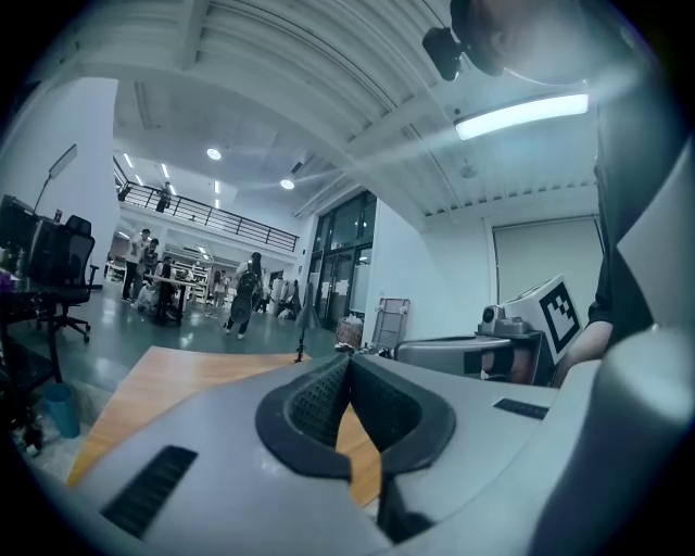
Out of the spot at pixel <355, 326> and the spot at pixel <323, 300>, the one further from the camera is the spot at pixel <323, 300>.
When the spot at pixel <234, 169> and the spot at pixel <253, 263> are compared by camera distance, the farther is the spot at pixel <234, 169>.
The range from the camera to the spot at pixel <377, 192> is 203 cm.
